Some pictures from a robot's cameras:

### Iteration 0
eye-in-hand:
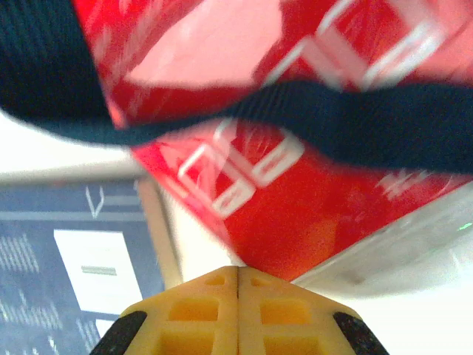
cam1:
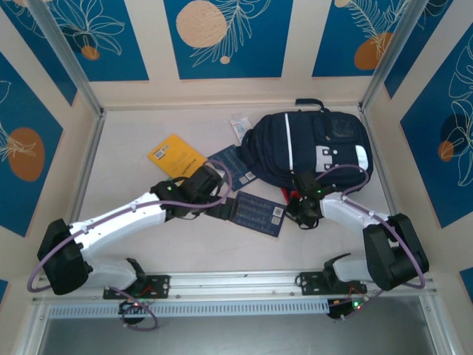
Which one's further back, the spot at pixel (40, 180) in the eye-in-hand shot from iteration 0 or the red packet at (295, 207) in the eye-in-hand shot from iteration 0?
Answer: The spot at pixel (40, 180) in the eye-in-hand shot from iteration 0

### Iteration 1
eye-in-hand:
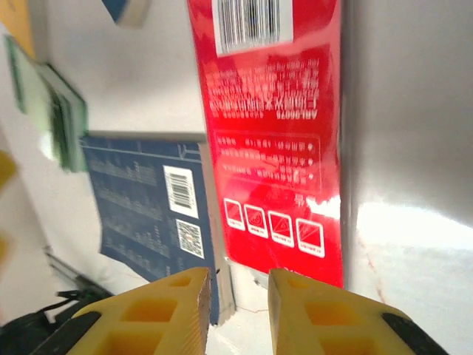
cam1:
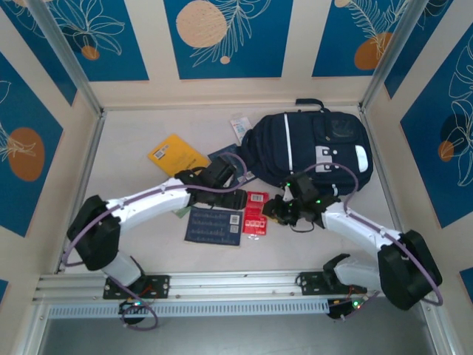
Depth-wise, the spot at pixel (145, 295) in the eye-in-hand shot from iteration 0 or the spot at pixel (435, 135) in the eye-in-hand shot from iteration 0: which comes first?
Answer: The spot at pixel (435, 135) in the eye-in-hand shot from iteration 0
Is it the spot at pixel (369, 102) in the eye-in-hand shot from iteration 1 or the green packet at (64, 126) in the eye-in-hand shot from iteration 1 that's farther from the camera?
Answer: The green packet at (64, 126) in the eye-in-hand shot from iteration 1
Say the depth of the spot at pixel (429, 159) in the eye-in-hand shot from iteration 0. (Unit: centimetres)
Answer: 6.5 centimeters
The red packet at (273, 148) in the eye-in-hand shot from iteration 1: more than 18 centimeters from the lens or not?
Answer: No
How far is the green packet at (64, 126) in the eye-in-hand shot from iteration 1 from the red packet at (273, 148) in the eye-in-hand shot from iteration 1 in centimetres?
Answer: 23.4 centimeters
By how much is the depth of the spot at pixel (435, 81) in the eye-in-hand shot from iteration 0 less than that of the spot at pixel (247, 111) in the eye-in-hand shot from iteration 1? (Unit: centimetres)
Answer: 7.4 centimeters
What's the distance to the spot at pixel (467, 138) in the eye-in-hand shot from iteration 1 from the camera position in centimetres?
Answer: 8.8 centimeters
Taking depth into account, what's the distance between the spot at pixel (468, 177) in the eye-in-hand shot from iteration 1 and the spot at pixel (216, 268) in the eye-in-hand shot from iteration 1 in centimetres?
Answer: 14.4 centimeters
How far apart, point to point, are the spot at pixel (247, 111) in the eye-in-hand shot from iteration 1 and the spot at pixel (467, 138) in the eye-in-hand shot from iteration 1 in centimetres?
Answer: 8.1 centimeters
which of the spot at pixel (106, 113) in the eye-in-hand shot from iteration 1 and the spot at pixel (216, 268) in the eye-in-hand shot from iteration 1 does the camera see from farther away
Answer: The spot at pixel (106, 113) in the eye-in-hand shot from iteration 1
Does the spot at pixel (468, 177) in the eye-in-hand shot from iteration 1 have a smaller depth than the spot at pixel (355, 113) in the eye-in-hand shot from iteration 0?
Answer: No
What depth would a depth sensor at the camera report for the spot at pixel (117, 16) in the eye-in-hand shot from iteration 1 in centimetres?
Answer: 16.8 centimeters
